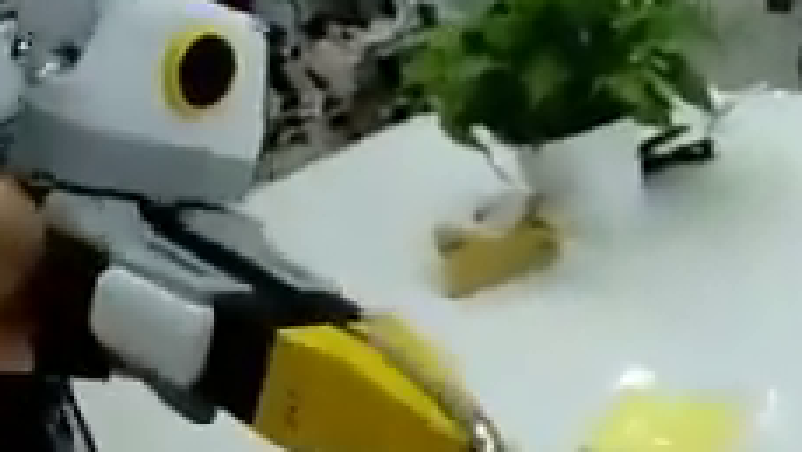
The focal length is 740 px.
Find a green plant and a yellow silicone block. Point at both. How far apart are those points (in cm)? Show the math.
Green plant: pixel (569, 54), depth ~ 79.2 cm
Yellow silicone block: pixel (660, 450), depth ~ 43.3 cm
Offset across the image ~ 33.4 cm
Depth offset = 79.2 - 43.3 = 35.9 cm
Total distance = sqrt(offset across the image**2 + depth offset**2) = sqrt(33.4**2 + 35.9**2) = 49.0 cm
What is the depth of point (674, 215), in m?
0.878
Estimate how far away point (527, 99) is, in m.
0.814
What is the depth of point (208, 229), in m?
0.216
